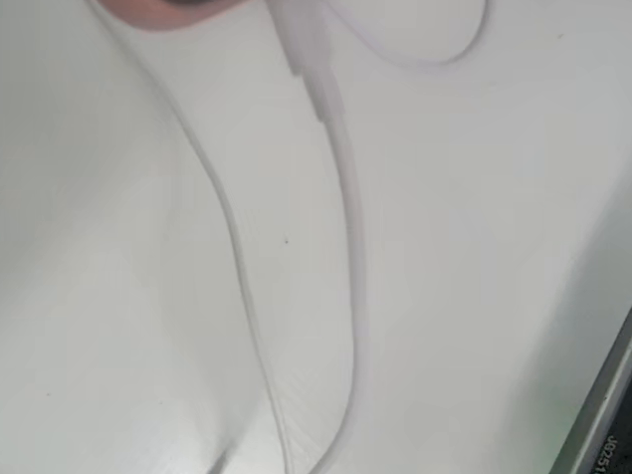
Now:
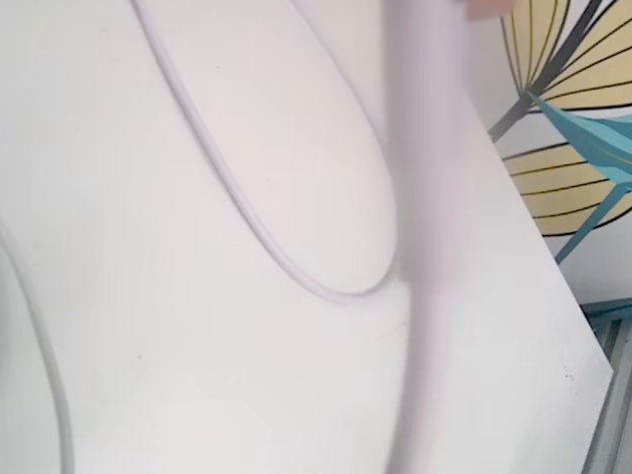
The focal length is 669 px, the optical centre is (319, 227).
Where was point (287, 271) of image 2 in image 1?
[378, 50]
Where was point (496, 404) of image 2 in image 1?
[592, 144]
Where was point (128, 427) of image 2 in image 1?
[261, 191]
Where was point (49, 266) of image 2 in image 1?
[182, 77]
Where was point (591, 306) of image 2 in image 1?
out of view
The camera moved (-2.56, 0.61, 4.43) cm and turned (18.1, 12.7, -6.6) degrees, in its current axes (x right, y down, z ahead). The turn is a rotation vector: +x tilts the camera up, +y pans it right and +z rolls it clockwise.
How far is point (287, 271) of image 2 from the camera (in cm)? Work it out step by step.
In image 1: (378, 50)
Lens distortion: small, but non-square pixels can throw off triangulation
Estimated depth ≈ 25.4 cm
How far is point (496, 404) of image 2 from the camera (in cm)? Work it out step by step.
In image 1: (592, 144)
Lens distortion: small, but non-square pixels can throw off triangulation
Estimated depth ≈ 32.7 cm
